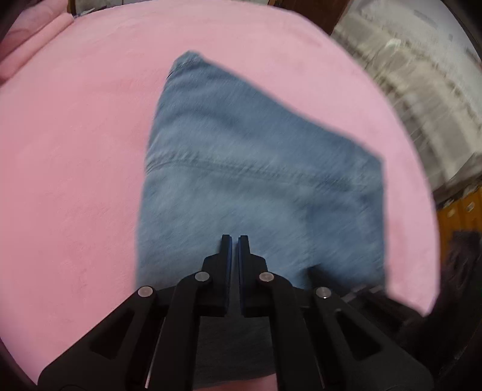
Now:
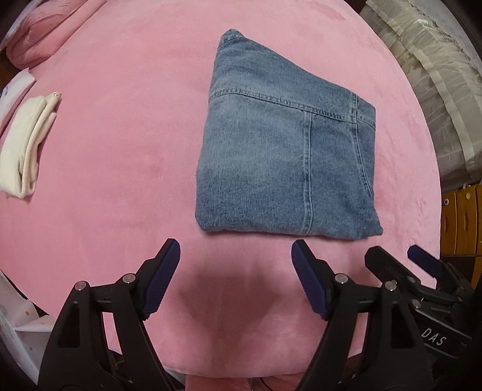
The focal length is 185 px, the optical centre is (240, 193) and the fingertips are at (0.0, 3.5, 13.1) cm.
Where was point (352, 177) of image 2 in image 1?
[364, 265]
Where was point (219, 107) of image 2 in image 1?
[157, 193]
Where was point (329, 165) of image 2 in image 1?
[336, 259]
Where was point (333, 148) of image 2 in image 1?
[339, 232]
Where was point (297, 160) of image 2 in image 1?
[293, 268]
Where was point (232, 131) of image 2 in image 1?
[183, 248]
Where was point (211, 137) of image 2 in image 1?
[145, 258]
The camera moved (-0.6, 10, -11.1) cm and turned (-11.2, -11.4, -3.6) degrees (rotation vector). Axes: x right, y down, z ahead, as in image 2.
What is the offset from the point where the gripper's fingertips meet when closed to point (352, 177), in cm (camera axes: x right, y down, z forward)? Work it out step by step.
Same point in image 1: (364, 265)
Lens distortion: too large to triangulate
Depth by eye ≈ 28.1 cm
Right of the camera ≈ 19.7 cm
Down from the camera ≈ -2.9 cm
Offset = (right, down, depth) − fingertips = (19.7, -2.9, 28.1) − (0.0, 3.5, 13.1) = (19.7, -6.4, 15.0) cm
Between the fingers? no
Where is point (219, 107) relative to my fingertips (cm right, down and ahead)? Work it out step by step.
Same point in image 1: (157, 193)
Lens distortion: too large to triangulate
Depth by eye ≈ 26.3 cm
Right of the camera ≈ -3.2 cm
Down from the camera ≈ -13.3 cm
Offset = (right, down, depth) − fingertips = (-3.2, -13.3, 26.3) − (0.0, 3.5, 13.1) = (-3.2, -16.8, 13.2) cm
Between the fingers? no
